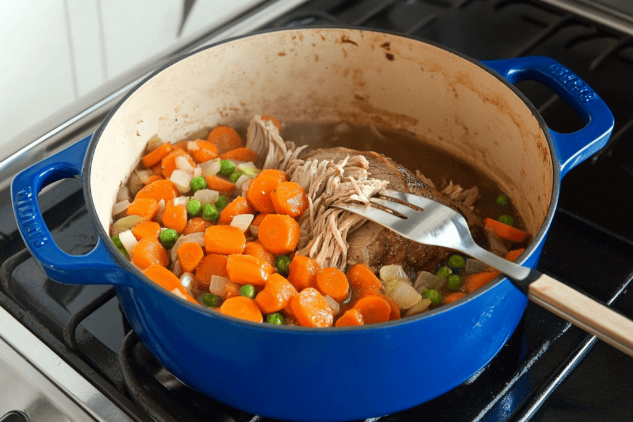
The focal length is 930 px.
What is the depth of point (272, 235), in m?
0.567
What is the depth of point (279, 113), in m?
0.685
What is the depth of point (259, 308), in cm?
53.1
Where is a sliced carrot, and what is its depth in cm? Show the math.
Location: (248, 269)
Endpoints: (227, 265), (273, 272)
Apparent size = sqrt((273 - 227)^2 + (272 - 265)^2) = 47 px
Physical size: about 2.8 cm
Distance = focal length * physical size / apparent size = 930 * 2.8 / 47 = 55.4 cm
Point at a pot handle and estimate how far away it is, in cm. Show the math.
Location: (41, 233)
Endpoints: (36, 164), (84, 283)
Apparent size = sqrt((84 - 36)^2 + (283 - 164)^2) = 128 px
Physical size: about 6.7 cm
Distance = focal length * physical size / apparent size = 930 * 6.7 / 128 = 48.7 cm
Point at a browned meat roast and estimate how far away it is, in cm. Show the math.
Location: (386, 240)
Endpoints: (323, 149), (442, 262)
Apparent size = sqrt((442 - 323)^2 + (262 - 149)^2) = 164 px
Physical size: about 10.3 cm
Distance = focal length * physical size / apparent size = 930 * 10.3 / 164 = 58.4 cm
